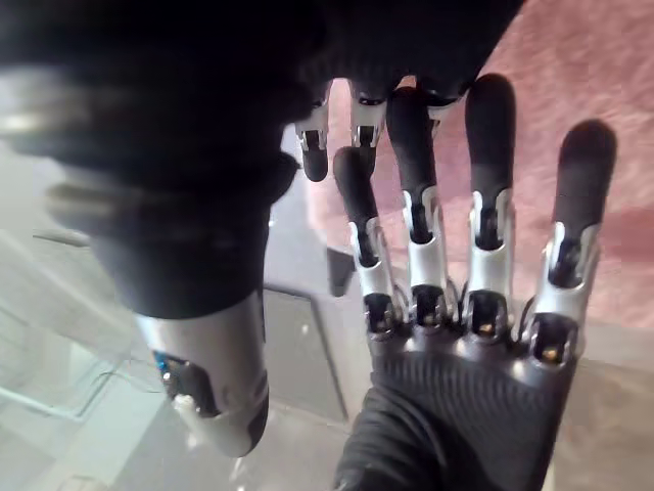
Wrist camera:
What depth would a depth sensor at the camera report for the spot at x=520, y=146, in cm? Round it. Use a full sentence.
The range from the camera to the spot at x=520, y=146 is 18 centimeters.
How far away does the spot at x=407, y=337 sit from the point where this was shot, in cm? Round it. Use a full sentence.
The camera is separated from the spot at x=407, y=337 by 14 centimeters.
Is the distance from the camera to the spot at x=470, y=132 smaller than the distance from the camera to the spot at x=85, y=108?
No
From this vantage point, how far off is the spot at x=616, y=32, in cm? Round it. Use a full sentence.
The spot at x=616, y=32 is at a depth of 13 centimeters.
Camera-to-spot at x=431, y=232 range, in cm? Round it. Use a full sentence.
The spot at x=431, y=232 sits 13 centimeters from the camera.
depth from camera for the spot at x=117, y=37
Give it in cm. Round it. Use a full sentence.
The camera sees the spot at x=117, y=37 at a depth of 4 centimeters.
